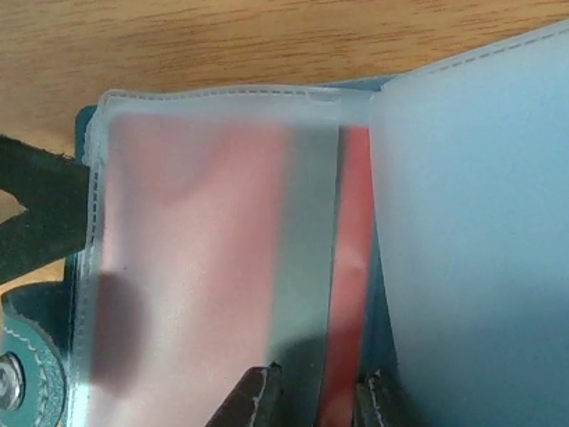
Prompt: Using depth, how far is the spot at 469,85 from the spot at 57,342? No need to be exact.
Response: 92 millimeters

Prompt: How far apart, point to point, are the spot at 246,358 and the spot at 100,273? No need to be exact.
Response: 36 millimeters

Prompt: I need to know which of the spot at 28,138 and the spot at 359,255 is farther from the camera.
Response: the spot at 28,138

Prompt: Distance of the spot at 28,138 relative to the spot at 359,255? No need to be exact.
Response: 100 millimeters

